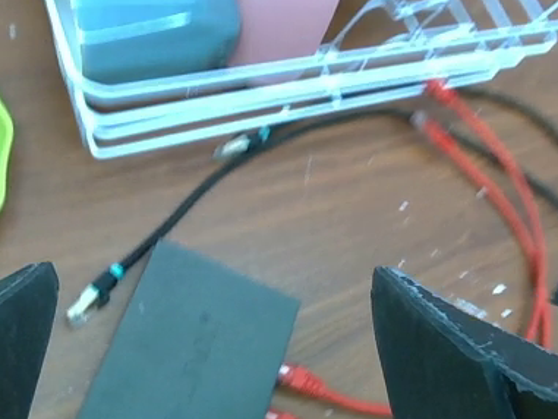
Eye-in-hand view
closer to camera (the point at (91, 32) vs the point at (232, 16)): the point at (91, 32)
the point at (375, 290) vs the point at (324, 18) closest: the point at (375, 290)
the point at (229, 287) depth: 357 millimetres
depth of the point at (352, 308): 408 millimetres
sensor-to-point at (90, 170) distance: 380 millimetres
